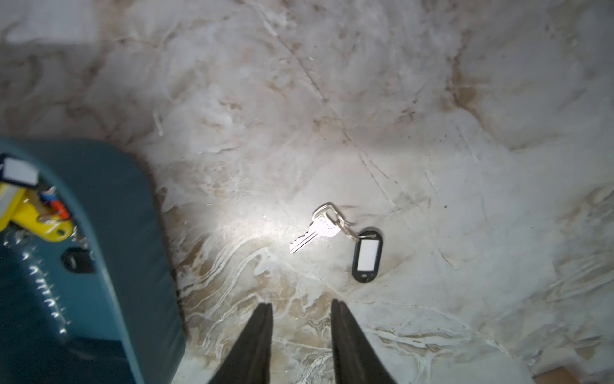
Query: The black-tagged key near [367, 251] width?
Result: 2.2 cm.
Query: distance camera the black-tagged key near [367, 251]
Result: 17.9 cm.
